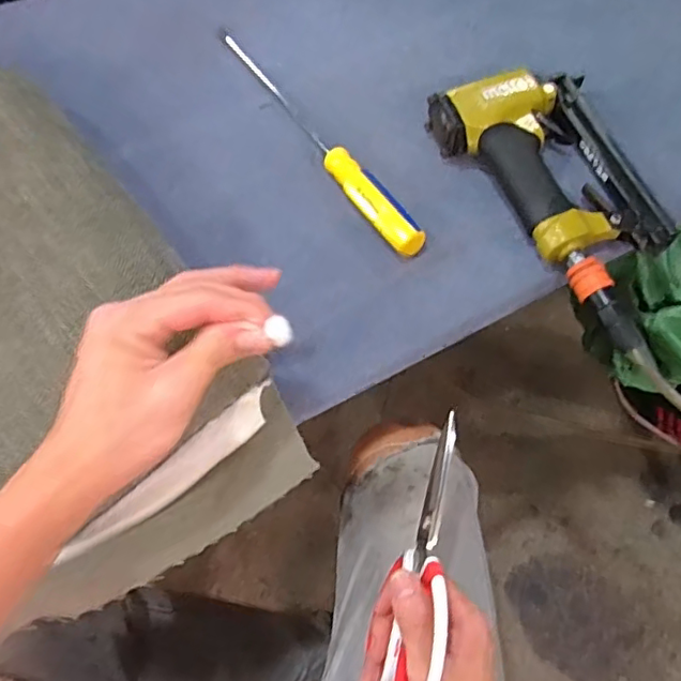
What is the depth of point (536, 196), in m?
0.499
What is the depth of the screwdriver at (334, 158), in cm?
54.5
